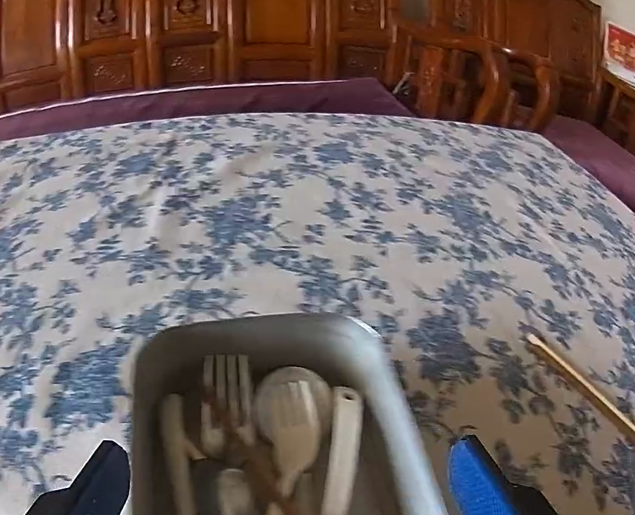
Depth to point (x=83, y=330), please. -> 27.7 centimeters.
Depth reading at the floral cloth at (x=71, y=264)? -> 32.9 centimeters.
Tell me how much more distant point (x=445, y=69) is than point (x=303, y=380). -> 69.7 centimeters.
